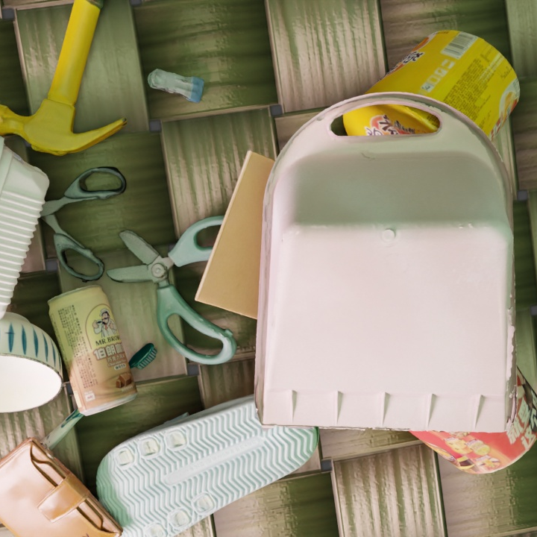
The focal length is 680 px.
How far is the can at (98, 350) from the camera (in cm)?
66.2
